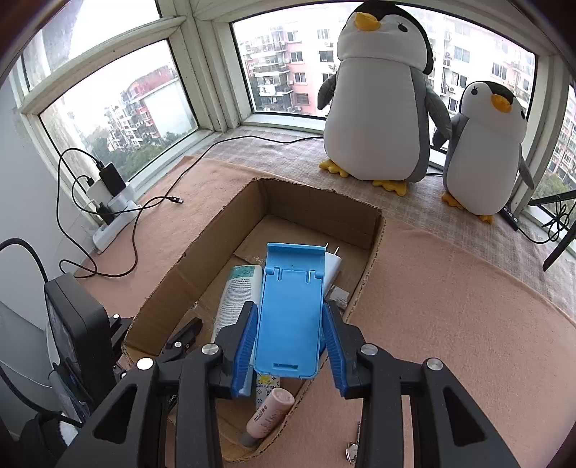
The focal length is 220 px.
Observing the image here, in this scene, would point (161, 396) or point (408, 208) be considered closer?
point (161, 396)

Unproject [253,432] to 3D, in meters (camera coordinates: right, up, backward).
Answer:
(-0.029, -0.150, -0.137)

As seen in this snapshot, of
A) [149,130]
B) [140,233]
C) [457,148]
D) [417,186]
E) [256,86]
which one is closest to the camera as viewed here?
[457,148]

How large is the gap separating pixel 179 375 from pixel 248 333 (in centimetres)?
3.7

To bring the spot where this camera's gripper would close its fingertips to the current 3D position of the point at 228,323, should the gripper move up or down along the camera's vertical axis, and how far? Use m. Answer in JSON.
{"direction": "down", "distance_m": 0.031}

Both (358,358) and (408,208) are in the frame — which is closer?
(358,358)

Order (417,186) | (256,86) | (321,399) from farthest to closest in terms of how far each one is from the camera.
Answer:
(256,86)
(417,186)
(321,399)

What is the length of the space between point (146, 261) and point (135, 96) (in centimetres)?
40.7

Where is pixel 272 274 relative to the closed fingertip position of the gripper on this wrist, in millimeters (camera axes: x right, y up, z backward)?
(-11, 23, -1)

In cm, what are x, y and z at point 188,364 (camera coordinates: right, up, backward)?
(-3.7, -4.1, -6.7)

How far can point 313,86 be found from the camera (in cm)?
39.3

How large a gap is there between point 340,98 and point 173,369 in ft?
1.144

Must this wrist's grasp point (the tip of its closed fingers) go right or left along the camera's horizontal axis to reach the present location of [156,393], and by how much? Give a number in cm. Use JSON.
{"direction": "left", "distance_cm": 4.7}

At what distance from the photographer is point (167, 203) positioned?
1.249ft

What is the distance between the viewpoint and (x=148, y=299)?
186 millimetres

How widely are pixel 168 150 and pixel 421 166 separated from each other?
0.572 m

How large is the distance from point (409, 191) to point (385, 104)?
14.4 centimetres

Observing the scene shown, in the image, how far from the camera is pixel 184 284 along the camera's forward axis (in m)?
0.224

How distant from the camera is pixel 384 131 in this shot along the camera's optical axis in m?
0.253

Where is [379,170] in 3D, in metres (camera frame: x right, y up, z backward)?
(0.136, 0.119, -0.299)

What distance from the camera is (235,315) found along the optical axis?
0.199 meters

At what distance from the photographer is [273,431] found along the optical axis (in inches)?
5.23

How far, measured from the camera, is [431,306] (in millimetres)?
203

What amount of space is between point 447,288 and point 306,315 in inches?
7.78

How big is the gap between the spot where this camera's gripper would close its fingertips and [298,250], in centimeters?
3.7

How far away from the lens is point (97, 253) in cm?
33.7

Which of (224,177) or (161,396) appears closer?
(161,396)
